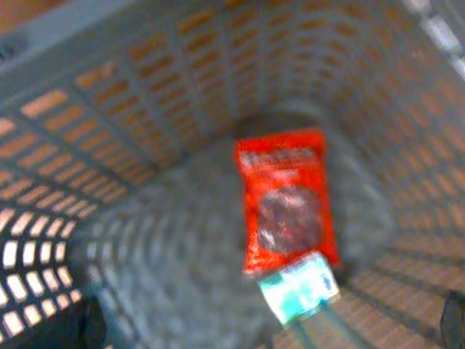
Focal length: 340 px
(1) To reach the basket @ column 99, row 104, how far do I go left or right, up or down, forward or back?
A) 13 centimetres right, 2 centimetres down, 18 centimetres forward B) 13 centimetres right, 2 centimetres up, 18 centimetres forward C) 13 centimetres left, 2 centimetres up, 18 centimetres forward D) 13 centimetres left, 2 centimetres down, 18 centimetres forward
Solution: C
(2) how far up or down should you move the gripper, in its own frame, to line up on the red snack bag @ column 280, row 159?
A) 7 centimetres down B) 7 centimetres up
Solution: A
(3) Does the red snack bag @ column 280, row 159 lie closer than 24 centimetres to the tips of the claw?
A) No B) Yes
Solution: A
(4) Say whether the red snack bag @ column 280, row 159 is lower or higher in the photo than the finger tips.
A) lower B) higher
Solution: B
